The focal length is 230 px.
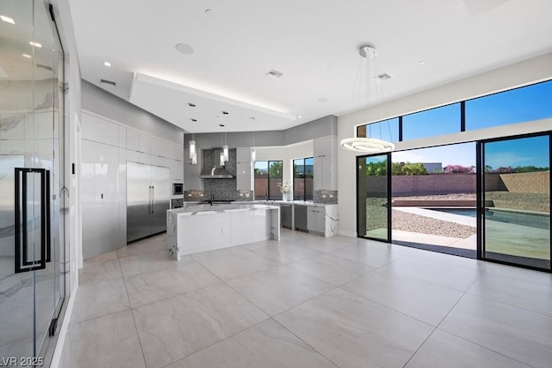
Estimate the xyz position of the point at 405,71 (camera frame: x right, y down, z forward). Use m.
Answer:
(2.30, -2.01, 4.00)

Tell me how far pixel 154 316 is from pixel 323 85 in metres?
4.63

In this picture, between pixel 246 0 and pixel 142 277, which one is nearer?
pixel 246 0

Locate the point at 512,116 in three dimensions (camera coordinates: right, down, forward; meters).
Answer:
(4.08, -1.16, 3.87)

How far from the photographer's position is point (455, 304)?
265 centimetres

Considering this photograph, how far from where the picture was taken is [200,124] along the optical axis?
6460mm

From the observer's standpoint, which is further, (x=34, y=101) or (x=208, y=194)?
(x=208, y=194)

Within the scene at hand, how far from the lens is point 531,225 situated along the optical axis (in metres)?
3.74

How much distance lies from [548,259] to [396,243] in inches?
94.2

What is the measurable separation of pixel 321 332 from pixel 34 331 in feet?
7.06

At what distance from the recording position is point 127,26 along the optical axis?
283 cm

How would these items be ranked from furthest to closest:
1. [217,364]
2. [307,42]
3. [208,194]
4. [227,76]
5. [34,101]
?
[208,194], [227,76], [307,42], [217,364], [34,101]

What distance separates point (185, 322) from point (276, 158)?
6968mm

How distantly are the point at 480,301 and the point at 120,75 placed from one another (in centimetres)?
639

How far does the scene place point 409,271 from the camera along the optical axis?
12.1 feet

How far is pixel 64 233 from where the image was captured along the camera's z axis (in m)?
2.45

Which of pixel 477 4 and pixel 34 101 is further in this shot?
pixel 477 4

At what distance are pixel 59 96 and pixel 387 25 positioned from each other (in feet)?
12.7

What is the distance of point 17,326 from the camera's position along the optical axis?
121 centimetres

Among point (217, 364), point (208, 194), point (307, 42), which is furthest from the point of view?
point (208, 194)

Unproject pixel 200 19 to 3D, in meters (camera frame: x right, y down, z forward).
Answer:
(-0.93, -2.01, 2.75)

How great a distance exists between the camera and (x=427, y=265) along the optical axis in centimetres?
397

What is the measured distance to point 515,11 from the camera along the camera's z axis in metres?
2.67
